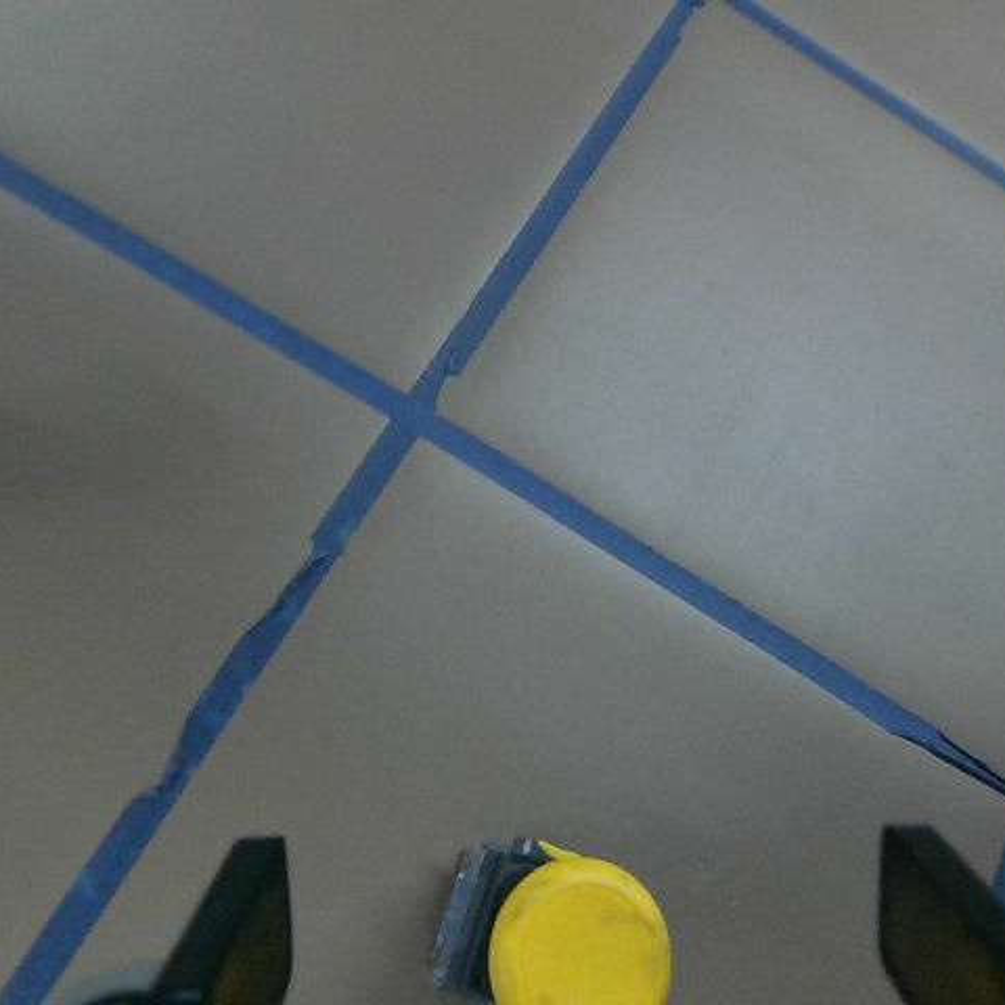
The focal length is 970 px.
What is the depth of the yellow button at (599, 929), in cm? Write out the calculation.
Real span ≈ 3.8 cm
Endpoints: (495, 929), (666, 929)
Apparent span = 666 - 495 = 171 px
Distance = focal length · real span / apparent span = 970 · 3.8 / 171 = 21.6 cm
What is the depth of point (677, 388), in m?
0.331
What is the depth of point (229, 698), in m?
0.265
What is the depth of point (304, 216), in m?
0.315
